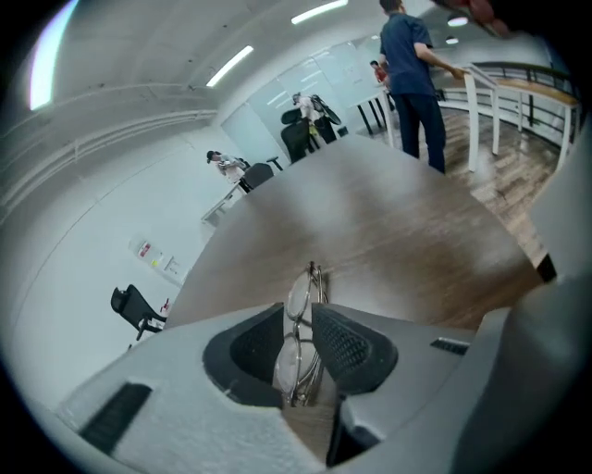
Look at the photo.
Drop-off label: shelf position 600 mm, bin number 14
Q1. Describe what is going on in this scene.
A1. A gripper is positioned over a brown wood-look table, with a pair of glasses between its dark jaws. Behind it is a bright room with white walls, ceiling lights, office chairs and a few people. The view is strongly curved, as if through a fisheye lens.

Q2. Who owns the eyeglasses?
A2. Can't tell from the photo.

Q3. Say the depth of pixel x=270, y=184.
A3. It's roughly 651 mm from the lens.

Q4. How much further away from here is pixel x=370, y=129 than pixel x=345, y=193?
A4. Estimated 2418 mm.

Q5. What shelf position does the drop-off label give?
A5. The label gives a shelf position of 600 mm.

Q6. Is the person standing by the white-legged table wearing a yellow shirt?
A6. No, the shirt is dark blue.

